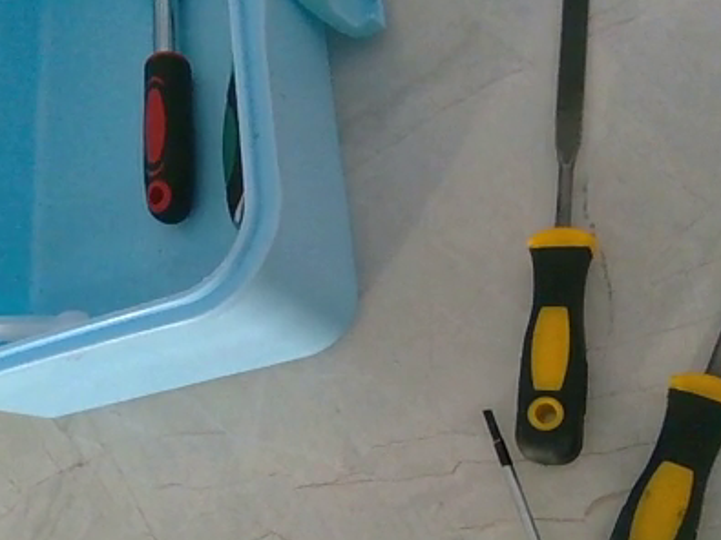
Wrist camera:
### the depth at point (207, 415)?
Point (207, 415) appears at a camera distance of 9.1 in.

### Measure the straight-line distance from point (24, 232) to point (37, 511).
Measured point to point, point (24, 232) and point (37, 511) are 4.5 in apart.

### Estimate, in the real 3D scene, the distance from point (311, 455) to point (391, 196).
The vector from point (311, 455) to point (391, 196) has a length of 3.3 in.

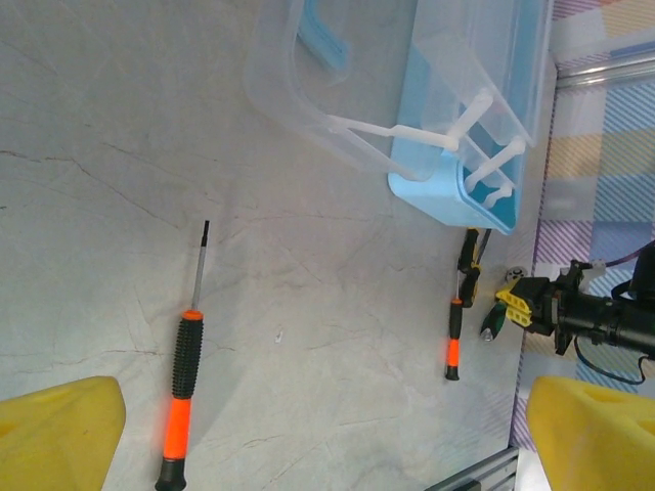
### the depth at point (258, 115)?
Point (258, 115) appears at a camera distance of 9.9 in.

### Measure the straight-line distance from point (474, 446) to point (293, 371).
Measured point to point, point (474, 446) and point (293, 371) are 16.4 in apart.

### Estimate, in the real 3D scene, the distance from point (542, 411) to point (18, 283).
The vector from point (542, 411) to point (18, 283) has a length of 7.6 in.

